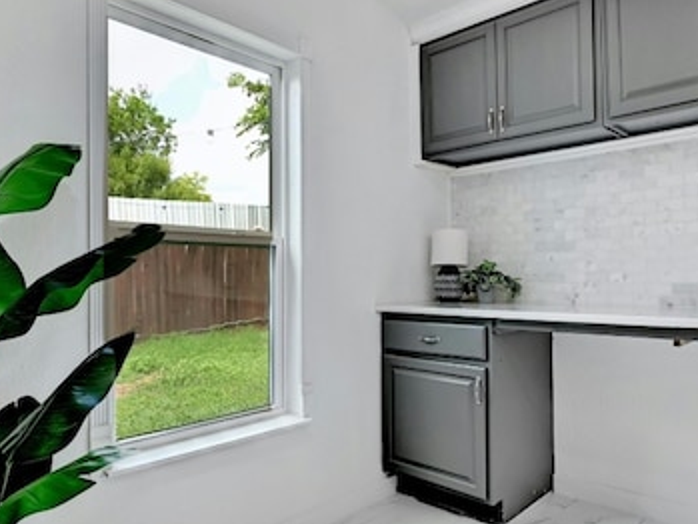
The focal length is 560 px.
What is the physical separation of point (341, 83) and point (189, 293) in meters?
1.28

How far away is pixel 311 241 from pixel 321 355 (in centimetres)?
53

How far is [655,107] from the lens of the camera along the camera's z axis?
232 centimetres

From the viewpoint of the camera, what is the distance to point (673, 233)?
8.48 feet

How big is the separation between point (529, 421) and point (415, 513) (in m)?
0.73

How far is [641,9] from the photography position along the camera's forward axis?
2385mm

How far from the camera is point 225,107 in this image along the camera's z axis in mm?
2395

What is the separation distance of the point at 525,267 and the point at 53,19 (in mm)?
2425

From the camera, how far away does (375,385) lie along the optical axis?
288 cm

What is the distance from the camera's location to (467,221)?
11.0ft

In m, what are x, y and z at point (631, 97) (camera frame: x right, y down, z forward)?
(1.21, -0.70, 2.39)

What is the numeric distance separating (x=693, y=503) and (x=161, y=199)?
2.65 m

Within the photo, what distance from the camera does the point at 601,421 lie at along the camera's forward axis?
2.76 meters

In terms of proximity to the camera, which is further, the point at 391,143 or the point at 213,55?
the point at 391,143

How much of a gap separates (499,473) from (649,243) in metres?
1.31

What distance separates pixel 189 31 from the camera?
227cm

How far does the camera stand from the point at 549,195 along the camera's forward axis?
9.88 feet

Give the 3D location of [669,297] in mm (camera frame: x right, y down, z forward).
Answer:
(1504, 170, 2574)

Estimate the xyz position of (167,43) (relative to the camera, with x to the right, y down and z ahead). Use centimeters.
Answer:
(-70, -84, 223)

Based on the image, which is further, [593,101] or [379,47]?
[379,47]

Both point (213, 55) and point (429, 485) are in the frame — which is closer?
point (213, 55)
